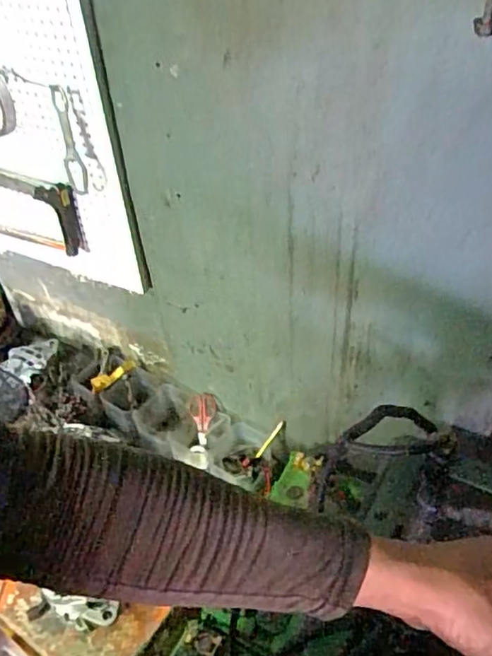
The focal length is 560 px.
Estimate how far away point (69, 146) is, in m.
0.791
